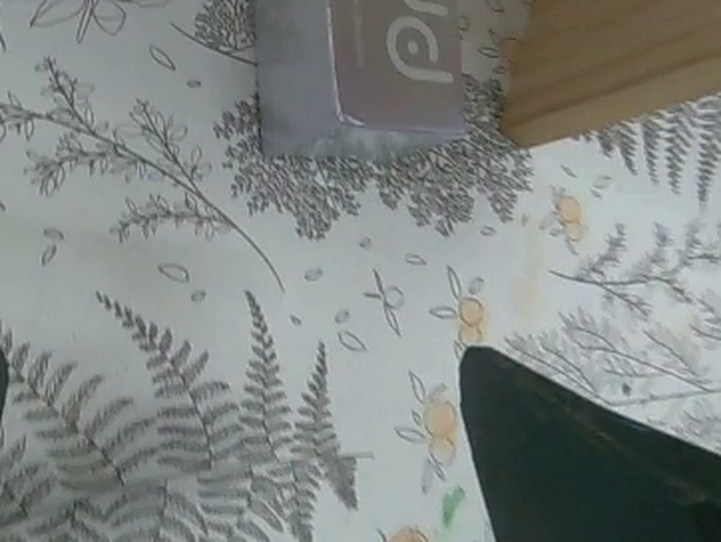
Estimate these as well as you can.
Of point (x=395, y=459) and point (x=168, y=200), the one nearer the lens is point (x=168, y=200).
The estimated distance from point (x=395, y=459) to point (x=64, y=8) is 0.16 meters.
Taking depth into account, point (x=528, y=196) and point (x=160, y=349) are 0.15 meters apart.
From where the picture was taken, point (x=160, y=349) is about 0.20 meters away.
